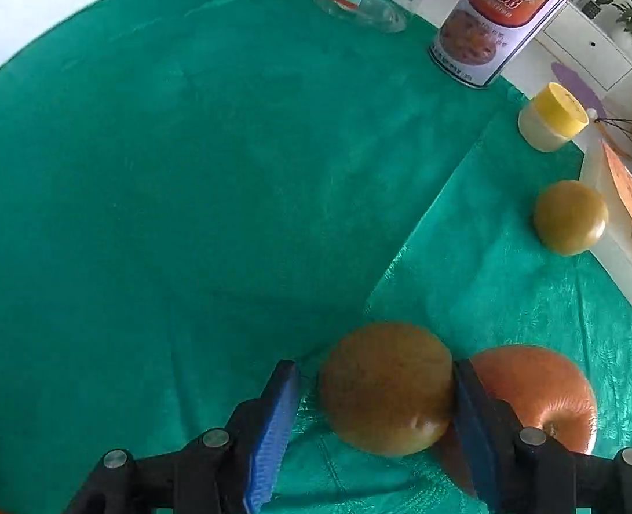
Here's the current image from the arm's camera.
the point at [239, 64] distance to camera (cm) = 18.6
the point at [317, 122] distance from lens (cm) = 18.1
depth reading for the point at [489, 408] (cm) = 8.2
